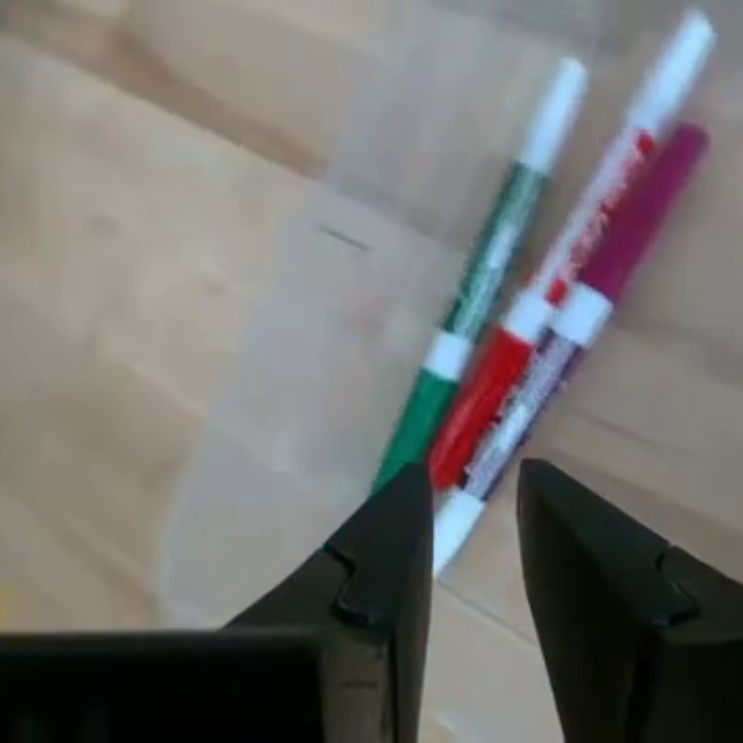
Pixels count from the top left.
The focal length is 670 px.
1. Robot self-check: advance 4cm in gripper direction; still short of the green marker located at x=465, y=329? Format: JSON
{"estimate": true}
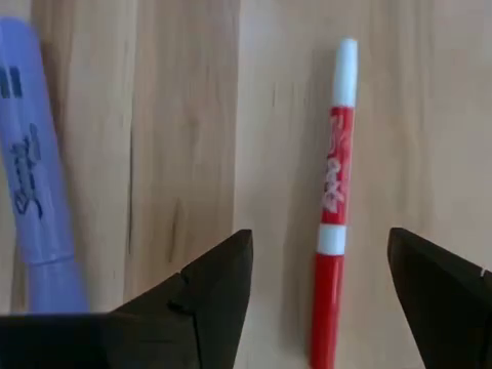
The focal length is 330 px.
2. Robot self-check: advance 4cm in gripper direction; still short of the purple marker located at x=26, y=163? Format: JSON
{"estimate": false}
